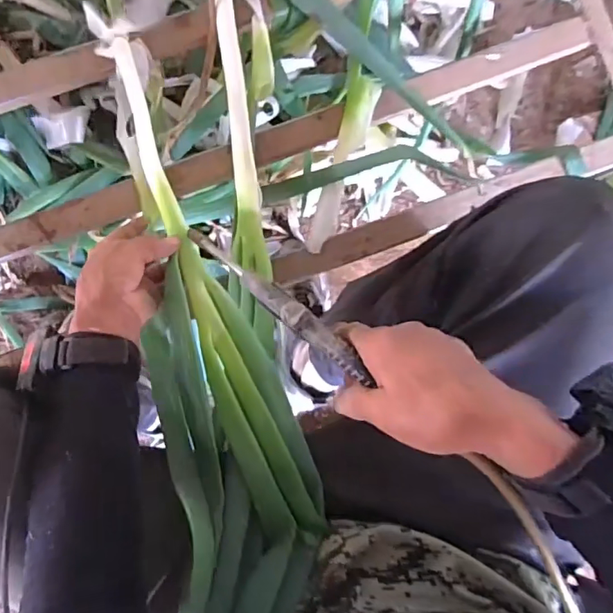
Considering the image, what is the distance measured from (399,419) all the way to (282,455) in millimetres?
148

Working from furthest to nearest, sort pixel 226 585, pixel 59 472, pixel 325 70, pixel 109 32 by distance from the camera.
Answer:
1. pixel 325 70
2. pixel 109 32
3. pixel 226 585
4. pixel 59 472

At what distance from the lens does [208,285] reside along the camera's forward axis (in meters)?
0.495

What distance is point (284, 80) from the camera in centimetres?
83.1

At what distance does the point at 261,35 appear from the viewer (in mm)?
659

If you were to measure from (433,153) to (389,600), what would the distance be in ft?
2.548

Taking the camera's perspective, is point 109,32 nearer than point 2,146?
Yes

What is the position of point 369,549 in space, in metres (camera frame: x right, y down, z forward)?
(0.048, 0.212, 0.447)

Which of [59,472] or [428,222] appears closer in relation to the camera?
[59,472]

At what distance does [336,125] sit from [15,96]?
0.414m

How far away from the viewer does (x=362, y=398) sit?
391mm

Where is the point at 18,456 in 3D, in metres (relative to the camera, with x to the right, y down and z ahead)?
(-0.224, 0.116, 0.349)

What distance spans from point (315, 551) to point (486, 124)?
2.914 ft

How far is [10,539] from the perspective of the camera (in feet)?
1.065

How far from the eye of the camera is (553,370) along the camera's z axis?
486 millimetres

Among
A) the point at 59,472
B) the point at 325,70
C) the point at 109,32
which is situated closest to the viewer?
the point at 59,472

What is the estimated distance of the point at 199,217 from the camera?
850 mm

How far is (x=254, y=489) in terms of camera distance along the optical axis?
1.472 feet

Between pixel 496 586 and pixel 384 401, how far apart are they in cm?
19.6

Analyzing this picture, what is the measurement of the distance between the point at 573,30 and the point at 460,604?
0.745 metres

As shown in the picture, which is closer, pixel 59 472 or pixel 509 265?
pixel 59 472

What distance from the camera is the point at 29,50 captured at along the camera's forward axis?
2.565 ft

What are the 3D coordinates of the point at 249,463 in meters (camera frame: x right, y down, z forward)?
(-0.057, 0.145, 0.454)
